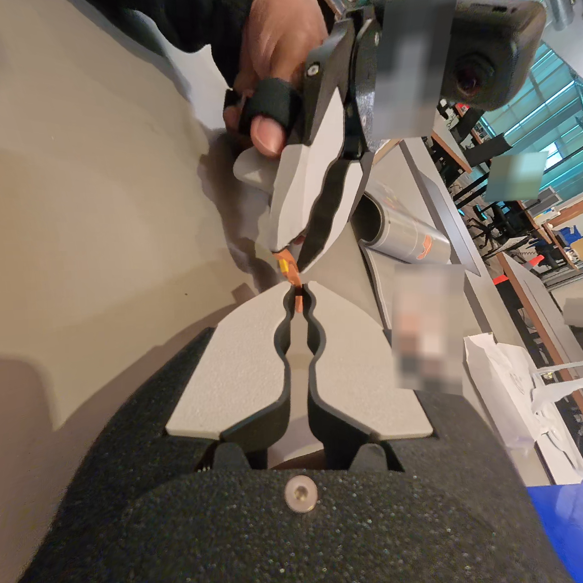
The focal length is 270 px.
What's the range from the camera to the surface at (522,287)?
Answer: about 138.7 centimetres
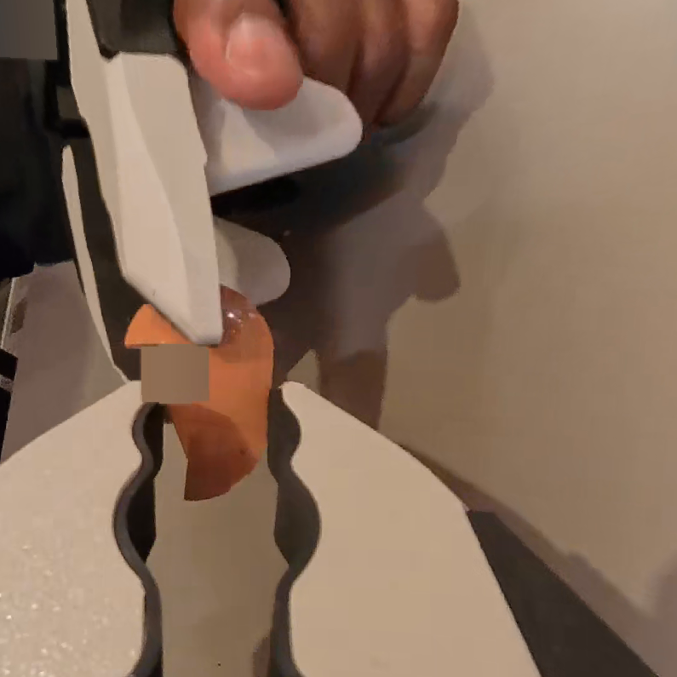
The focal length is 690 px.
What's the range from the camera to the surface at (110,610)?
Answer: about 7.1 centimetres
